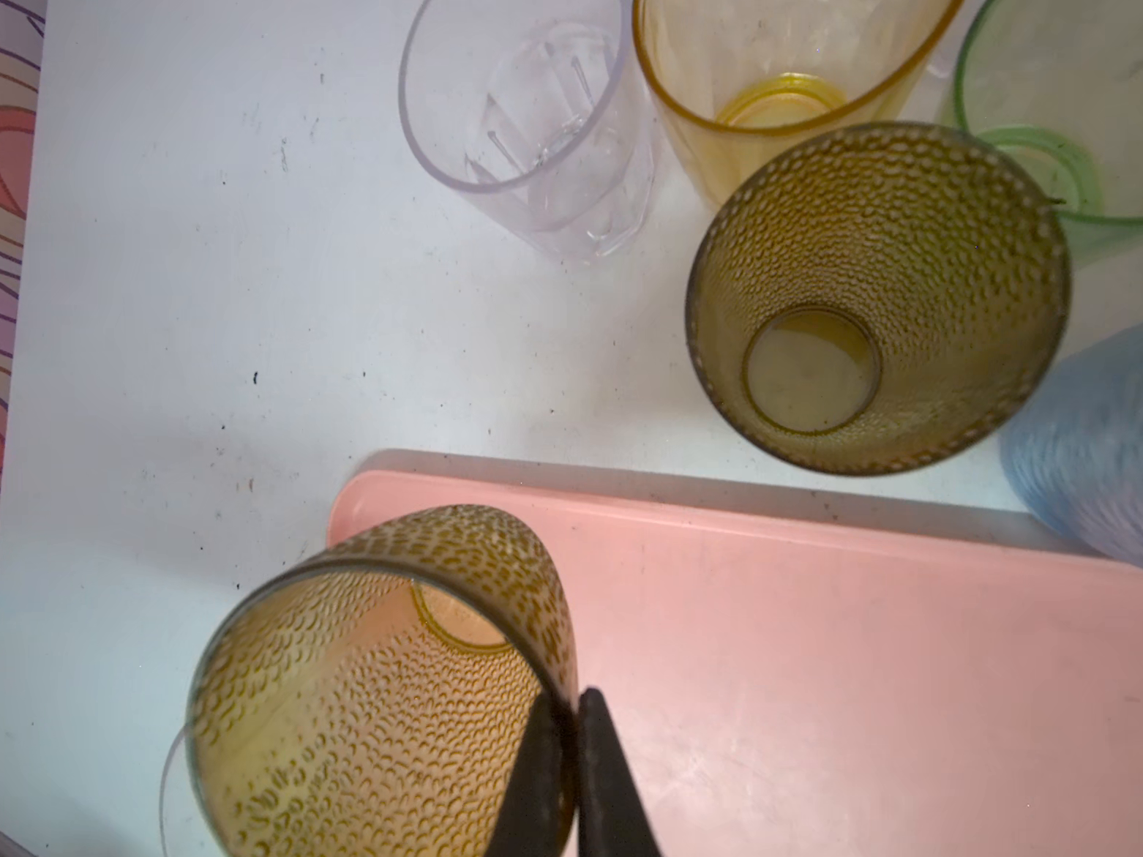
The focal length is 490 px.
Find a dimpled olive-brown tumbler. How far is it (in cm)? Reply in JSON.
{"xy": [841, 382], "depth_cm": 19.8}
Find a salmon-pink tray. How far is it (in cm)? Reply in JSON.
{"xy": [890, 705], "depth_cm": 18.9}
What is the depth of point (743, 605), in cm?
20.8
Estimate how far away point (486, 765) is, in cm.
12.7
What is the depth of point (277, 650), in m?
0.11
